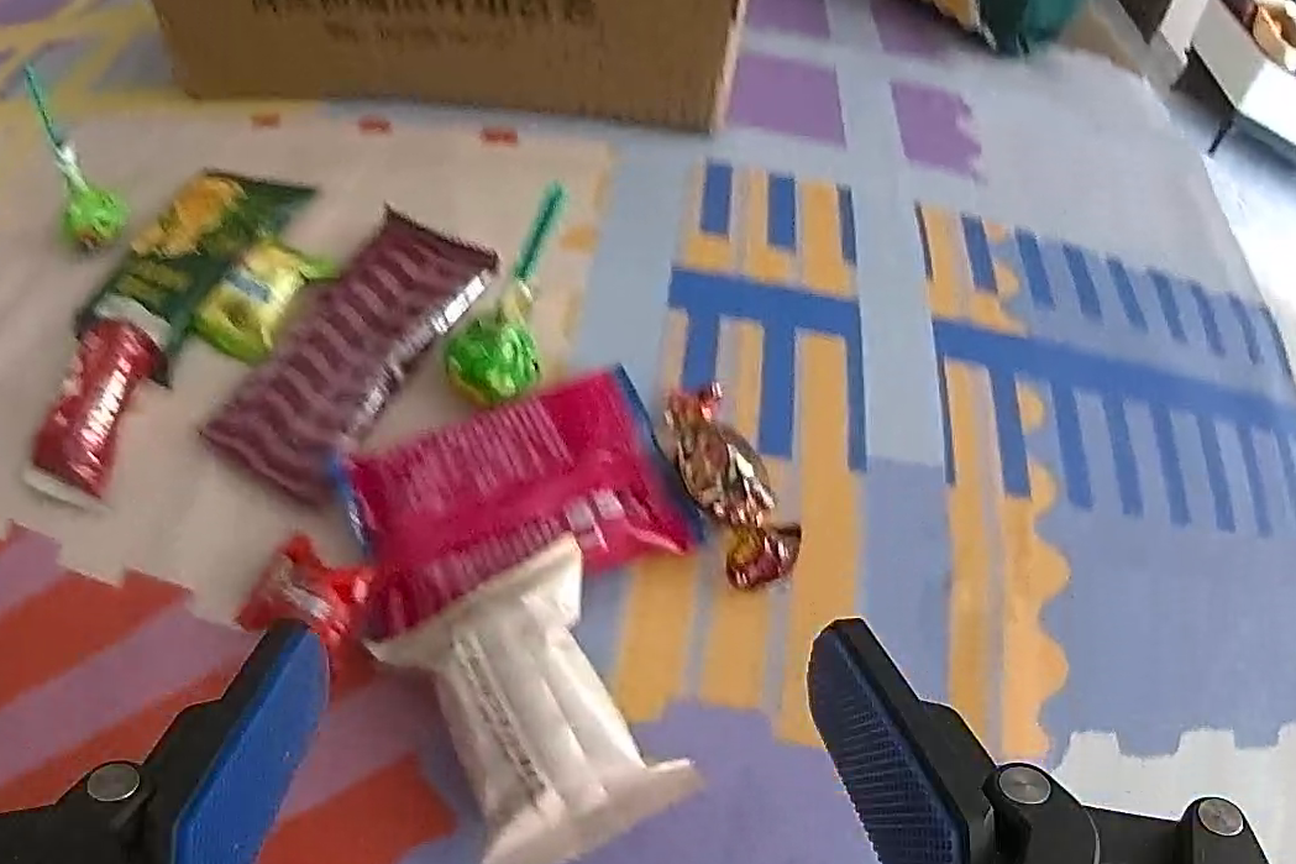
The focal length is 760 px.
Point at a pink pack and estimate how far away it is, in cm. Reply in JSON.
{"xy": [520, 498], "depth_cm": 17.7}
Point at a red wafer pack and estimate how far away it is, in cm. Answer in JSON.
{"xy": [94, 406], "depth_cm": 18.9}
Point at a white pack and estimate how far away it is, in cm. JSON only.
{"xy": [545, 727], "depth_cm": 14.1}
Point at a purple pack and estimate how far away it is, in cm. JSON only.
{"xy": [347, 356], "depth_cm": 20.9}
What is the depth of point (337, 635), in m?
0.159
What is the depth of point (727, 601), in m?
0.180
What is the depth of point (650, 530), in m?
0.178
